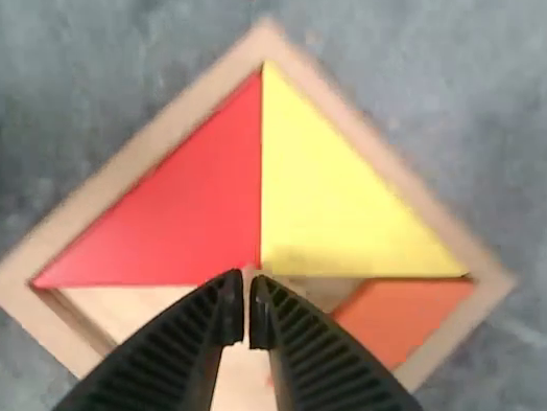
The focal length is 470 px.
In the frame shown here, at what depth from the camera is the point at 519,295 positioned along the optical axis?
16.7 cm

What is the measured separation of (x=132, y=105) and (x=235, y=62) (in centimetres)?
3.6

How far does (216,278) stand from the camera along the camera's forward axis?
0.121m

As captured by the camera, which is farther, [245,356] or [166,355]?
[245,356]

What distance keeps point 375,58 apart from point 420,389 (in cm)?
11.6

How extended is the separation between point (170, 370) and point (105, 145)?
0.085 metres

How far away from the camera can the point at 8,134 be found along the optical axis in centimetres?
14.9

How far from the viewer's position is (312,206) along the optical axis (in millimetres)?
151

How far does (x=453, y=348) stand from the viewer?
15.6cm

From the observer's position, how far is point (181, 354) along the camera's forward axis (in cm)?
9.7

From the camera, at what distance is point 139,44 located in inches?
6.00

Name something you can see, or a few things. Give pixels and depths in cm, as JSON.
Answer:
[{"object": "red triangle", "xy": [179, 212], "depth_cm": 14.8}, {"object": "yellow triangle", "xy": [334, 201], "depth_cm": 15.1}]

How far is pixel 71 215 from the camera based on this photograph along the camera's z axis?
5.78 inches

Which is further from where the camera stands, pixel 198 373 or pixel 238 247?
pixel 238 247

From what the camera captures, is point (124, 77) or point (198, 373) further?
point (124, 77)

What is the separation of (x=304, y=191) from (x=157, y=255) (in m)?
0.050

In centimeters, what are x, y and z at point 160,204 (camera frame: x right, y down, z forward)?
(-3.5, 0.0, 14.8)

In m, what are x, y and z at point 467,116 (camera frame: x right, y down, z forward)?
(0.068, -0.031, 0.164)
